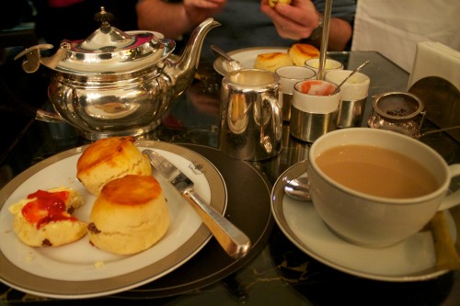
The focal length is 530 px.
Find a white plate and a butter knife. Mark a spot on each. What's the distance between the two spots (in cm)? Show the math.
White plate: pixel (347, 253), depth ≈ 41.3 cm
Butter knife: pixel (202, 208), depth ≈ 45.6 cm
Gap in the image plane ≈ 11.8 cm
Depth gap = 45.6 - 41.3 = 4.3 cm
Straight-line distance = √(gap in the image plane² + depth gap²) = √(11.8² + 4.3²) = 12.6 cm
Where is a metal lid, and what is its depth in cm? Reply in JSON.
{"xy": [110, 51], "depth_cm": 57.1}
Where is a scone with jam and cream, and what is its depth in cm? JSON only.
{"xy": [49, 218], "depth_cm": 44.5}
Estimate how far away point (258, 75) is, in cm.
58.9
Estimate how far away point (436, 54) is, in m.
0.627
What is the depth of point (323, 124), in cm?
57.9
